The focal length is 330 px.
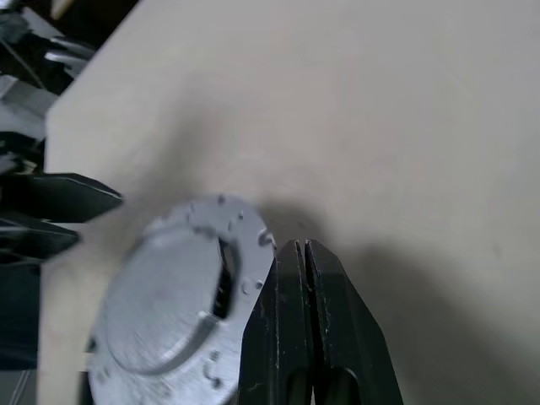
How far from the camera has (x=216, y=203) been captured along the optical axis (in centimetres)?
13.0

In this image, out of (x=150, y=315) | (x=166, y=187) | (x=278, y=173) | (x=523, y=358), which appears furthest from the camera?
(x=166, y=187)

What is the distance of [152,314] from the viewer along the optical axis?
0.363 ft

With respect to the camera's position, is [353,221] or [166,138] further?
[166,138]

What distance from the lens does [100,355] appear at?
0.376ft

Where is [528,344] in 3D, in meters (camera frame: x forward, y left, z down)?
(0.084, -0.067, 0.037)

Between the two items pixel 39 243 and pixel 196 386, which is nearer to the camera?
pixel 196 386

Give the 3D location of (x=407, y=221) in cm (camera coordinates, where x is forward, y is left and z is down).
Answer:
(11.7, -5.0, 0.7)

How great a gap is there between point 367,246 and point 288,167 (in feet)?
0.201

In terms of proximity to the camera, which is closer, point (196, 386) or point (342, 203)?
point (196, 386)

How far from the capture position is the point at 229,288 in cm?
10.4

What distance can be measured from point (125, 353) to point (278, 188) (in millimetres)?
94

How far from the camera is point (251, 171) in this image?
7.16 inches

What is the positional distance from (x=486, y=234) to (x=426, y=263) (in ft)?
0.064

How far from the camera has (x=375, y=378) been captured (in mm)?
57

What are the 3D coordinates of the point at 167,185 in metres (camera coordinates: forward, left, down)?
(0.230, 0.068, -0.011)

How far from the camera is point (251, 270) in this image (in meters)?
0.104

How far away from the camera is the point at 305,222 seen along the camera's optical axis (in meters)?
0.144

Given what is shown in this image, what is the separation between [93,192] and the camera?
0.166 m

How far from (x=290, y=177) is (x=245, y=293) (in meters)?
0.075

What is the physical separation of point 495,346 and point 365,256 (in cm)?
4.6

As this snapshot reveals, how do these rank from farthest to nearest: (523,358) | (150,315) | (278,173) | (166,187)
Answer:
1. (166,187)
2. (278,173)
3. (150,315)
4. (523,358)

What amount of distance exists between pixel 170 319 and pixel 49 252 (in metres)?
0.069
